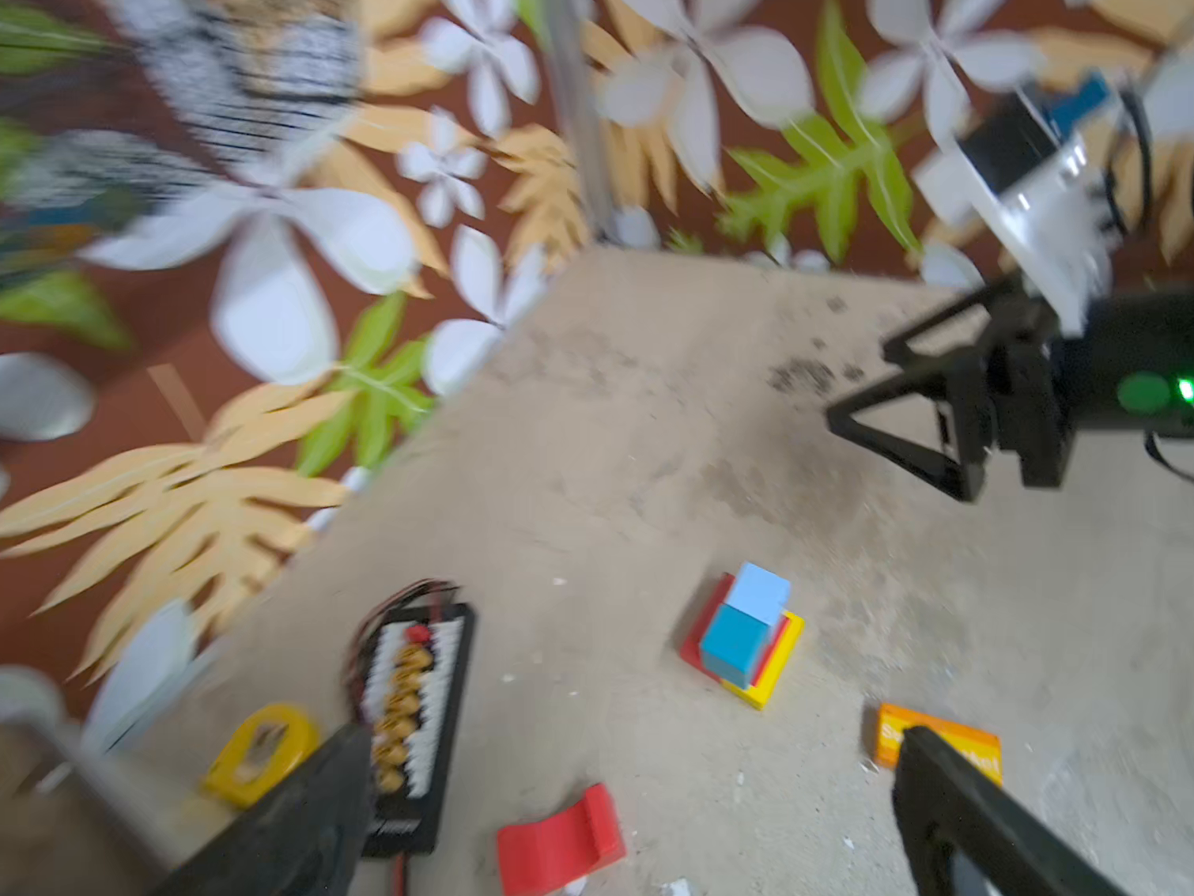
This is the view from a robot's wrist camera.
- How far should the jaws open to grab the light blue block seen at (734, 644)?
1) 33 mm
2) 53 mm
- 1
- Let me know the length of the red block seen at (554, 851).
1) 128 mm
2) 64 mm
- 2
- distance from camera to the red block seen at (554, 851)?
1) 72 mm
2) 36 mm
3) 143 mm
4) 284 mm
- 4
